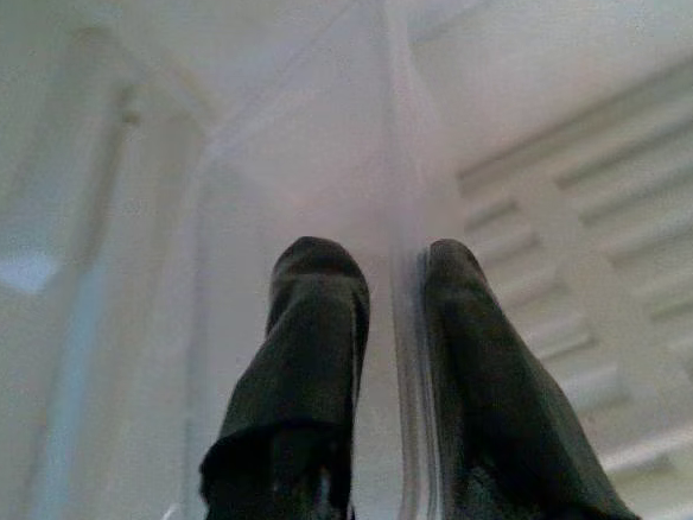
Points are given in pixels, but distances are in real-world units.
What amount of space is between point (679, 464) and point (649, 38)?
214mm

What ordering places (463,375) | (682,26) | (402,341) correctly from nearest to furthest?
(463,375), (402,341), (682,26)

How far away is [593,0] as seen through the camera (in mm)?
234

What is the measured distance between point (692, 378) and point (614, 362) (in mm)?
32

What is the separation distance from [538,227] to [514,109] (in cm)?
7.2

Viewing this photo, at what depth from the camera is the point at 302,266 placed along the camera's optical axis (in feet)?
0.286

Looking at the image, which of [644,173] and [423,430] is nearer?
[423,430]

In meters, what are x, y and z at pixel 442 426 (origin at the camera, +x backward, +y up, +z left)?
(-0.070, -0.024, -0.014)

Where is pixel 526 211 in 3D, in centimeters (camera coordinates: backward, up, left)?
(-30.1, 3.1, -11.4)

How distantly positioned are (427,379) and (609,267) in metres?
0.226

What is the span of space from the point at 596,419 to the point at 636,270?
84 mm

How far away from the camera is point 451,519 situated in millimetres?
67

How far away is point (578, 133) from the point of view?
295 mm

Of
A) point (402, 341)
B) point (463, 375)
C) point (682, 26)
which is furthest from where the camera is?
point (682, 26)

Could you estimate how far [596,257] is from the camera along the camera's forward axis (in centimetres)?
26.8

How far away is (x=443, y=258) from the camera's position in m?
0.090

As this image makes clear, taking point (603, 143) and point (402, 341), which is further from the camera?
point (603, 143)

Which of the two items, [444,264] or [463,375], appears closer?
[463,375]

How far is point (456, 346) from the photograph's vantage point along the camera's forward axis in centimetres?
6.9

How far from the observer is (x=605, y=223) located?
0.903ft

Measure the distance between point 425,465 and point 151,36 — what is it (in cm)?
22.2

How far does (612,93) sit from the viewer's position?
10.85 inches

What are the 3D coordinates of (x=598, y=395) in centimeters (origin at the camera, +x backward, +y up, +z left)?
(-23.5, -6.7, -12.4)
